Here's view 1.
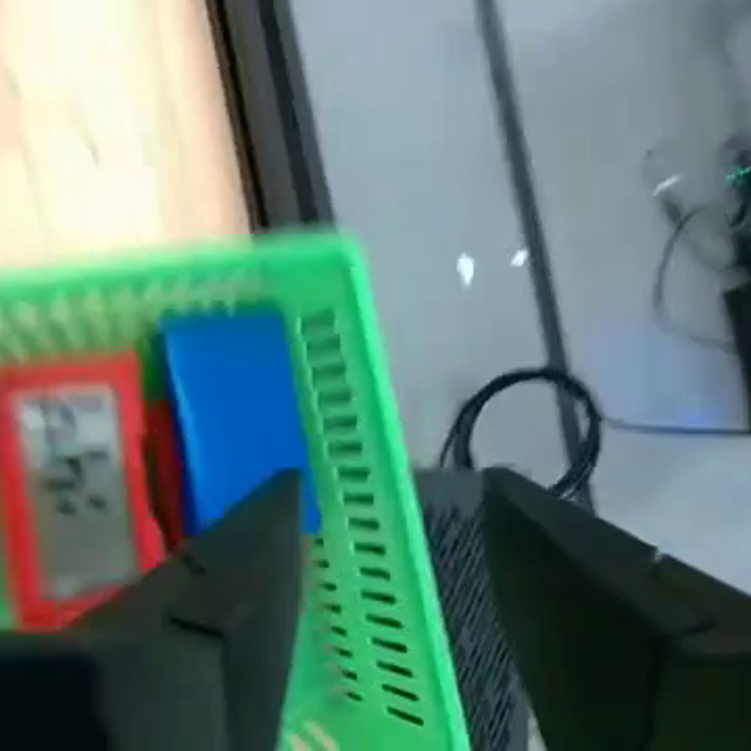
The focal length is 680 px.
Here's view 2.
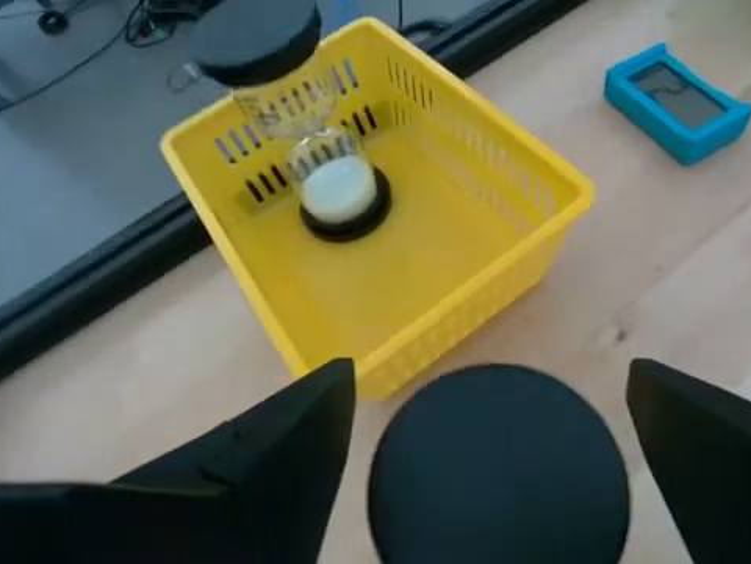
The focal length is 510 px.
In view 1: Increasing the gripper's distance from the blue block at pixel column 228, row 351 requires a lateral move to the right.
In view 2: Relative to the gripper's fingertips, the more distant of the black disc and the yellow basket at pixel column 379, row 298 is the yellow basket.
